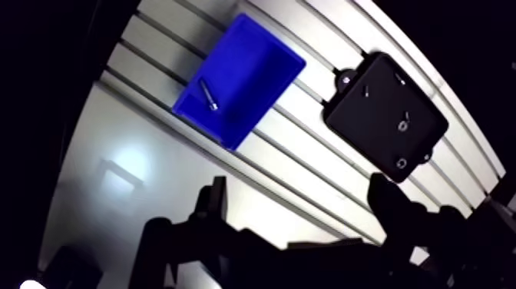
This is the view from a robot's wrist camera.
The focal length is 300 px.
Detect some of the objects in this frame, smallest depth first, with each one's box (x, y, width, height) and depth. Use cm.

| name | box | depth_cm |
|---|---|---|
| blue plastic bin | [173, 14, 133, 136] | 41.7 |
| black plastic tray | [323, 52, 125, 130] | 43.8 |

